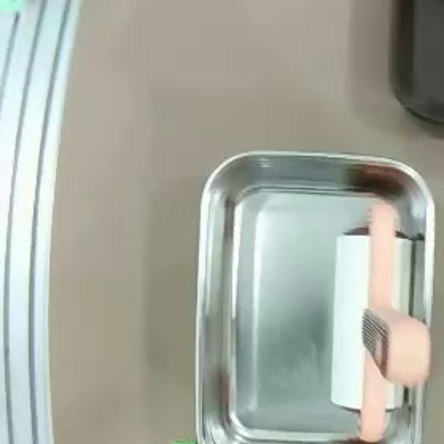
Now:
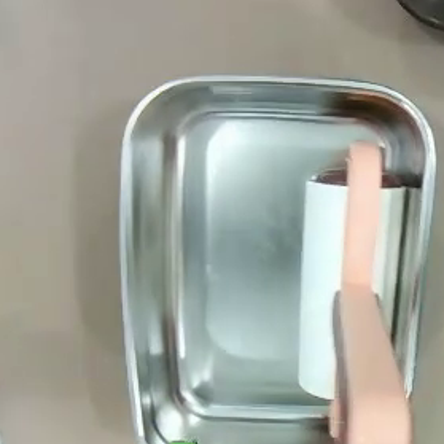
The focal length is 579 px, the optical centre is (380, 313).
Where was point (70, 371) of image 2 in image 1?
[131, 400]
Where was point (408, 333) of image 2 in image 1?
hidden
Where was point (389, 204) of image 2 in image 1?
[401, 249]
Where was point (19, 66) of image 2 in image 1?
[104, 144]
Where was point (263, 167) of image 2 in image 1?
[300, 232]
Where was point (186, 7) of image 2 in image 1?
[241, 107]
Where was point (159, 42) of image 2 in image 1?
[220, 133]
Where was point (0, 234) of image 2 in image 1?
[78, 281]
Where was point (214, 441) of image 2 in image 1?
out of view
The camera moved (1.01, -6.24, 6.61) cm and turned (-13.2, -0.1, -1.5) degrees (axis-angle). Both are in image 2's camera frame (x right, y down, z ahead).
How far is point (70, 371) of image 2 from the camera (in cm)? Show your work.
Same point in image 1: (131, 400)
Lens distortion: too large to triangulate
Depth by eye ≈ 29.6 cm
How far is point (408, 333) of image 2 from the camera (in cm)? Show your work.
Same point in image 1: hidden, so can't triangulate
Depth by eye ≈ 25.4 cm
